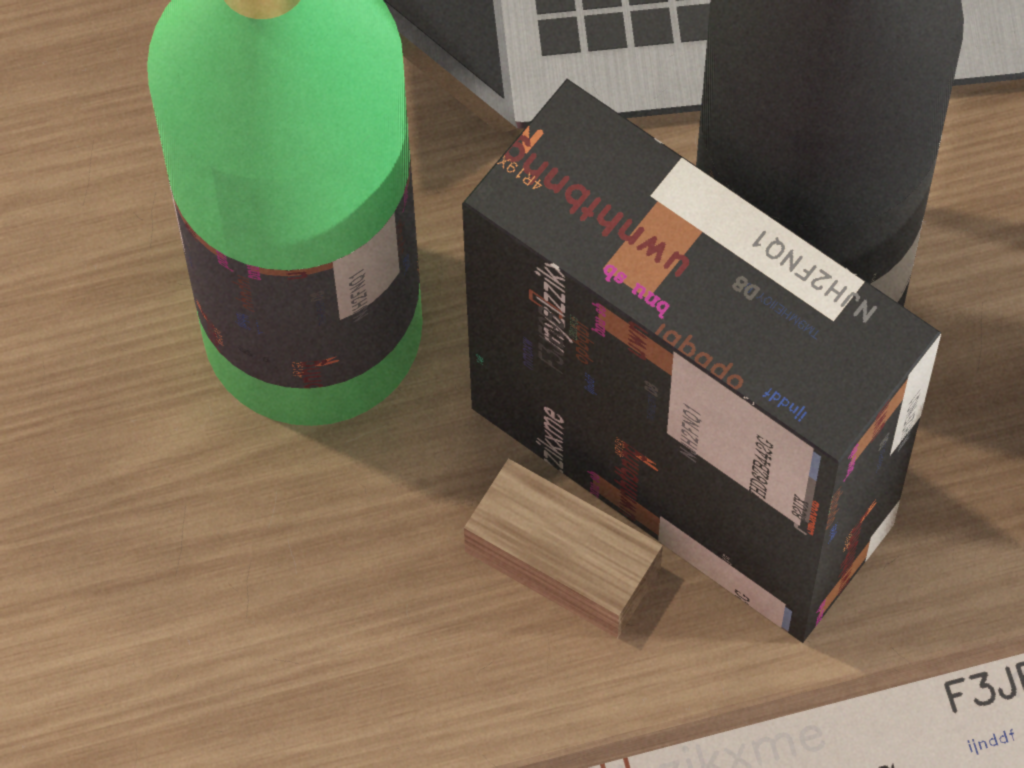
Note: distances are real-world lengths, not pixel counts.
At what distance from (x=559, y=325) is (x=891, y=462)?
13.4cm

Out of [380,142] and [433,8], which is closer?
[380,142]

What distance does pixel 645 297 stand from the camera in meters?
1.35

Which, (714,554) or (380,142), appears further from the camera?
(714,554)

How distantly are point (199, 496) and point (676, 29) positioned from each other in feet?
0.90

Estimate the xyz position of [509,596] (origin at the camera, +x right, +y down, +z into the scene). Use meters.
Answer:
(-0.001, 0.082, 1.518)

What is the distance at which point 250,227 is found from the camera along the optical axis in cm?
137.0

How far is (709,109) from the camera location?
4.557ft

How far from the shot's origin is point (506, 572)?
1.52 m

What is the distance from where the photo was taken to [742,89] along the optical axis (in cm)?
133.9

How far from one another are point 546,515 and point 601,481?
0.090ft

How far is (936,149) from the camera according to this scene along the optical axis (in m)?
1.41

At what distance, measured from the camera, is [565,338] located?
1406 millimetres

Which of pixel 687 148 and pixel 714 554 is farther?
pixel 687 148

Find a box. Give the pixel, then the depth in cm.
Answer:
[690, 358], 134.1 cm

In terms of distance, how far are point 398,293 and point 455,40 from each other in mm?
123

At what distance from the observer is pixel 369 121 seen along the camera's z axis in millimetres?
1331

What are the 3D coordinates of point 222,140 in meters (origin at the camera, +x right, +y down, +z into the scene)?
(-0.098, -0.082, 1.323)
